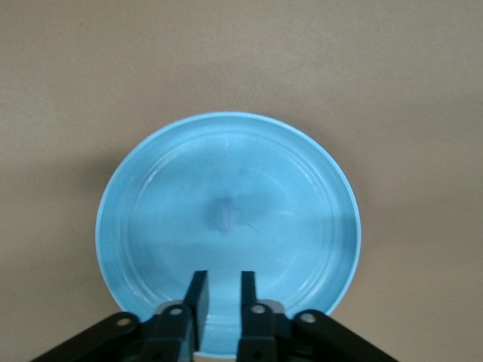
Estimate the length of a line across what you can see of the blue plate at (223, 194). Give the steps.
Physical size ≈ 19.4 cm
Edges: (106, 282), (344, 176)
Size in pixels = √((344 − 106)² + (282 − 176)²) = 261 px
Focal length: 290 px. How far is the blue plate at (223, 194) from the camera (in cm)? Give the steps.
Distance = focal length × physical size ÷ size in pixels = 290 × 19.4 ÷ 261 = 21.6 cm
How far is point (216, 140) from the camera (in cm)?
21.4
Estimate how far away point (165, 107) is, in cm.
21.5
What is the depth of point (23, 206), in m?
0.23
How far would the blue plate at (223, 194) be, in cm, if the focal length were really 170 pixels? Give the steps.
Distance = focal length × physical size ÷ size in pixels = 170 × 19.4 ÷ 261 = 12.6 cm
